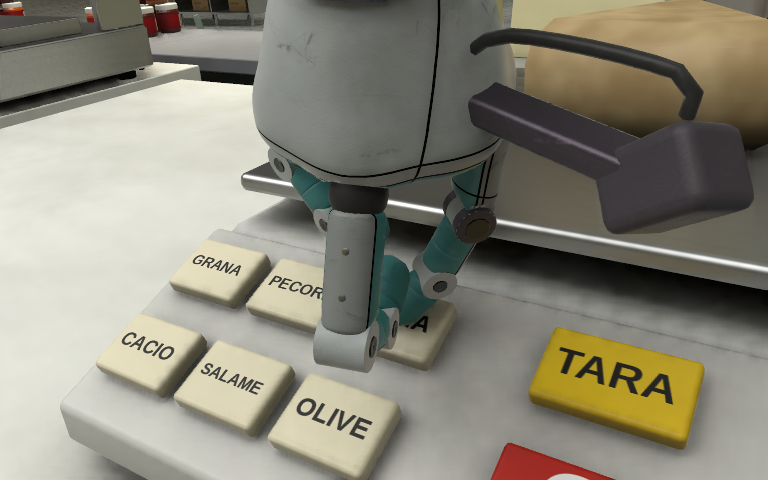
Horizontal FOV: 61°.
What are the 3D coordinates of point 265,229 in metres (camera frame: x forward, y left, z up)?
(0.336, 0.061, 0.005)

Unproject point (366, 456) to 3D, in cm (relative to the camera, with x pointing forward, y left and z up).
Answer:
(21.7, 0.6, -7.2)

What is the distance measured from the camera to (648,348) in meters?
0.230

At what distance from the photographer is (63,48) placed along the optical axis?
0.993 meters

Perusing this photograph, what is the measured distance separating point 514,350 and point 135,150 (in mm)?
607

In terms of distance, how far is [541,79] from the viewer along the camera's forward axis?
1.117 ft

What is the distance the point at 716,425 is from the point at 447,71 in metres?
0.141

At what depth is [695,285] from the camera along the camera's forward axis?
260 millimetres

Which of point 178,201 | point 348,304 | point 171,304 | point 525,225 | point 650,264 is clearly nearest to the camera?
point 348,304

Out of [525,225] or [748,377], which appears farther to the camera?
[525,225]

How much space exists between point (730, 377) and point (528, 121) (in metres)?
0.126

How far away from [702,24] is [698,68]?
0.024m

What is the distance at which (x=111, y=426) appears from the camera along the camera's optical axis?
0.864 ft

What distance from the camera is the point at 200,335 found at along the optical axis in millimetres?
276

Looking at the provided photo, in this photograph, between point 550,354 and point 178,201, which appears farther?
point 178,201

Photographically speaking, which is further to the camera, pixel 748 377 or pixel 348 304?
pixel 748 377

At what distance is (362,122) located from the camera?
0.157 meters

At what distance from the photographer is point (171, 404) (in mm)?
264

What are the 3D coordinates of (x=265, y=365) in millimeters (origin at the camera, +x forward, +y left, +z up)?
(255, 46, -49)

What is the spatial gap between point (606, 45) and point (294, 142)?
7.9 cm

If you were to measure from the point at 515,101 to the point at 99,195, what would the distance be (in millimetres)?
541

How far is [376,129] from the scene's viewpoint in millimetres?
158

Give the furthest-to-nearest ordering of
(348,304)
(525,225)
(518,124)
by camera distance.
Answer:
1. (525,225)
2. (348,304)
3. (518,124)
